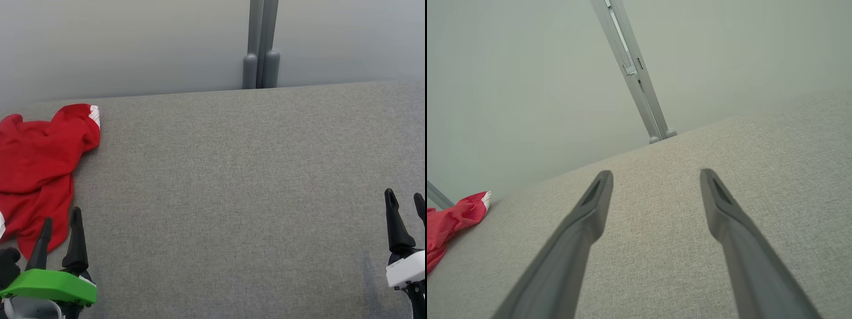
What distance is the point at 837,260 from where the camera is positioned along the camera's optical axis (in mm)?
167

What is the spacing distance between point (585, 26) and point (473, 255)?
616 millimetres

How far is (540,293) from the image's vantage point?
5.6cm

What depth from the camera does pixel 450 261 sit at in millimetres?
396

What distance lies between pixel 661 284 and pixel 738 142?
0.797ft

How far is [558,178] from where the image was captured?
508mm

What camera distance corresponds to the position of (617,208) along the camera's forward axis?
32.4 cm

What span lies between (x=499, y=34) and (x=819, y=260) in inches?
34.20

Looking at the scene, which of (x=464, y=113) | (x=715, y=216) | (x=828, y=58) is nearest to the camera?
(x=715, y=216)

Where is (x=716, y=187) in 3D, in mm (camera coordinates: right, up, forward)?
(34, -13, 94)

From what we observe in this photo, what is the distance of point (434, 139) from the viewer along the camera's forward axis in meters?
0.846

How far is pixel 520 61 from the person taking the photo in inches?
27.07

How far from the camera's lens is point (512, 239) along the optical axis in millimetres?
369

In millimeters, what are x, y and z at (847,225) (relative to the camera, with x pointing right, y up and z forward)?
(187, -60, 184)

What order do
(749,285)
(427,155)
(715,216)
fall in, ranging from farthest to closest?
(427,155), (715,216), (749,285)

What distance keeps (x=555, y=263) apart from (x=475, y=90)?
89.6 cm

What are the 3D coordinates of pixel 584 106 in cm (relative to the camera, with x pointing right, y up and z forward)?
(-18.7, 17.9, 75.5)

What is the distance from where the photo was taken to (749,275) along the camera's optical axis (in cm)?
6.1

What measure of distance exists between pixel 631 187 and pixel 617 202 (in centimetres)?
3.5

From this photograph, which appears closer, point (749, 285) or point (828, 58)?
point (749, 285)

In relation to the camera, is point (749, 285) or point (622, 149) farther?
point (622, 149)

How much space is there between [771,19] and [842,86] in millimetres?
340
